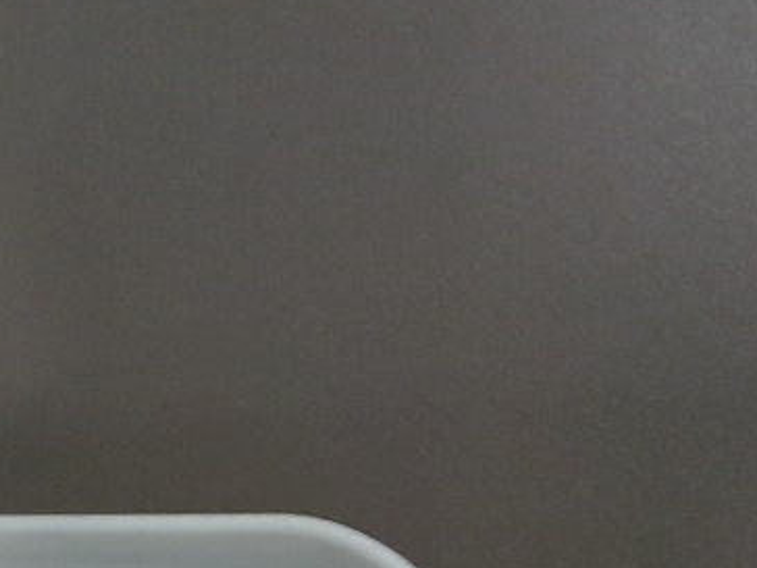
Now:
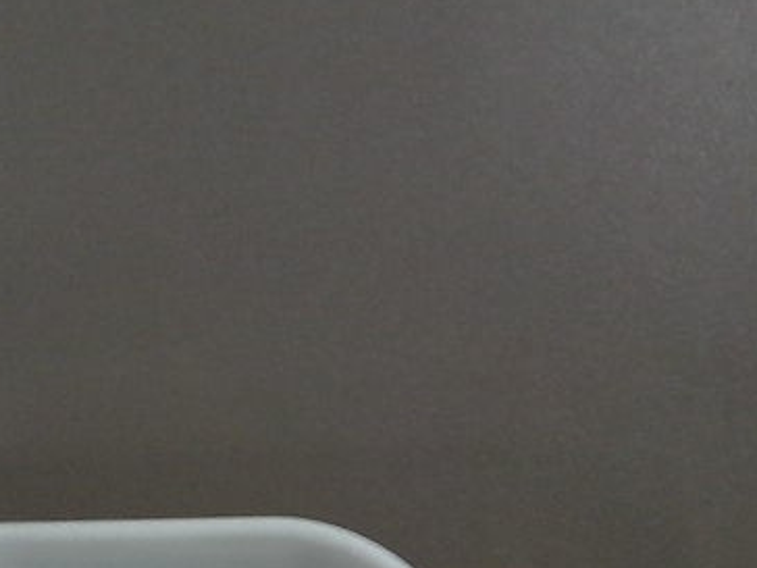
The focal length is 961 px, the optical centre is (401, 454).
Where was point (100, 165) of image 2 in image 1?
[233, 231]
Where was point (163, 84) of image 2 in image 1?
[287, 164]
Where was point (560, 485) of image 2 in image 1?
[615, 513]
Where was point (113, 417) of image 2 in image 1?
[238, 443]
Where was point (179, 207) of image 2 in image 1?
[299, 268]
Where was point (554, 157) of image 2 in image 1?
[617, 236]
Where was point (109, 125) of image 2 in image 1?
[241, 198]
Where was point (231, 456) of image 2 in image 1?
[338, 480]
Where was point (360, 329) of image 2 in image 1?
[449, 376]
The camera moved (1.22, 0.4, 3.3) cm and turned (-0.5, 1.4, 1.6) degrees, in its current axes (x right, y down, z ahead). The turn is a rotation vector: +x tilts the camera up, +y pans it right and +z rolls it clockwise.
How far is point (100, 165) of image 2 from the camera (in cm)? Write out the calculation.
In image 1: (233, 231)
Lens distortion: small
With the camera's turn undone = (233, 231) rotated by (0.5, -1.4, -1.6) degrees = (202, 226)
Disparity in x = 202 - 100 = 102 px
Pixels from centre = 202 - 401 = -199 px
Depth = (focal length × move right - pixels from centre × move ahead) / disparity = (961 × 1.22 - (-199) × 3.3) / 102 = (1172.42 - (-656.7)) / 102 = 1829.12 / 102 = 17.9 cm
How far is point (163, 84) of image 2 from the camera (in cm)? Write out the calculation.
In image 1: (287, 164)
Lens distortion: small
With the camera's turn undone = (287, 164) rotated by (0.5, -1.4, -1.6) degrees = (255, 157)
Disparity in x = 255 - 163 = 92 px
Pixels from centre = 255 - 401 = -146 px
Depth = (focal length × move right - pixels from centre × move ahead) / disparity = (961 × 1.22 - (-146) × 3.3) / 92 = (1172.42 - (-481.8)) / 92 = 1654.22 / 92 = 18.0 cm
